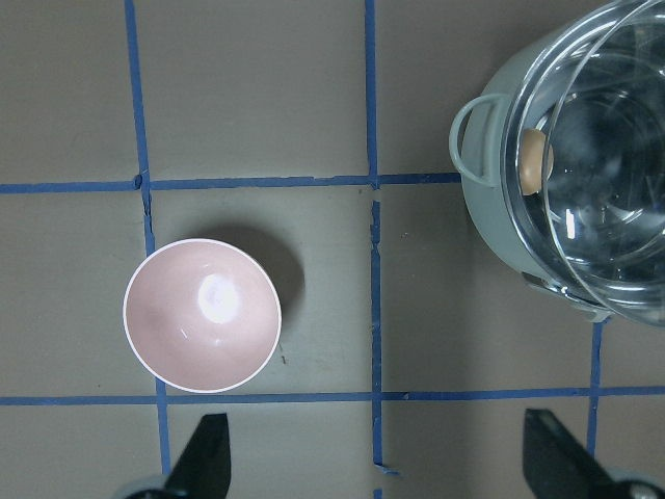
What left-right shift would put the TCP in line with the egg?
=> The left/right displacement of the egg relative to the tool tip is 0.157 metres to the right.
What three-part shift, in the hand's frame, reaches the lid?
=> Your fingertips get to the lid if you move the hand 0.242 metres to the right, 0.074 metres up and 0.318 metres forward.
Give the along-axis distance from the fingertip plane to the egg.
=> Only counting the approach direction, the egg is forward of the fingertip plane by 0.275 metres.
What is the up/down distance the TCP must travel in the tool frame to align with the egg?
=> For the arm to point straight at the egg, its up/down shift in the gripper's own frame is 0.115 metres up.
